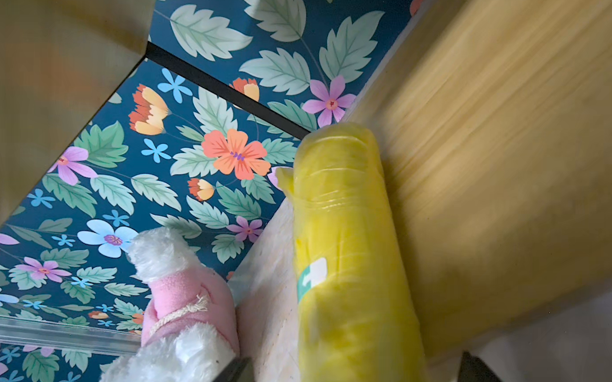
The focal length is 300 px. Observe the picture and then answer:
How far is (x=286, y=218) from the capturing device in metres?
0.36

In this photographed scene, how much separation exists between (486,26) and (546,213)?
0.10 m

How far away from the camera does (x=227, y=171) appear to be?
420mm

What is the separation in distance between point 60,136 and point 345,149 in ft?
0.43

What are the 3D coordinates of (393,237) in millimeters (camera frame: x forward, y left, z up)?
(140, -44, -21)

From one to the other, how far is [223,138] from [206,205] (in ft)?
0.39

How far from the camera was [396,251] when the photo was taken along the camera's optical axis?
0.13 meters

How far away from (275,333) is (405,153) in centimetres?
19.6

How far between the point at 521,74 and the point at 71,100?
0.20 meters

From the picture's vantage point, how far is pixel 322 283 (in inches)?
4.92

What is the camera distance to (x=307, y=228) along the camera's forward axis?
0.15 metres

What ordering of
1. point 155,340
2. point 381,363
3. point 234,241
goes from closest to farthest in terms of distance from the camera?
point 381,363 < point 155,340 < point 234,241

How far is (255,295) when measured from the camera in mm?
364

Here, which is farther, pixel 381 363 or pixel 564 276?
pixel 381 363

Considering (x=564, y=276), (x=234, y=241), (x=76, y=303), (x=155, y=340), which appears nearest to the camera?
(x=564, y=276)

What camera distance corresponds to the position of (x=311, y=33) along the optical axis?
0.981ft

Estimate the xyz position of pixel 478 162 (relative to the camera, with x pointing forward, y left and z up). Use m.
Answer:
(0.123, -0.076, 0.011)

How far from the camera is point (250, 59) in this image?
321 millimetres

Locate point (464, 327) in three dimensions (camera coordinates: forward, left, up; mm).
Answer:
(105, -61, -49)

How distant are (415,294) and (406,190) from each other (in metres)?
0.05

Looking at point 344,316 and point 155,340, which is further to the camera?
point 155,340

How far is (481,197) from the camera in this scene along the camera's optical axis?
0.379 feet

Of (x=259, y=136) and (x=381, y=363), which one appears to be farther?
(x=259, y=136)
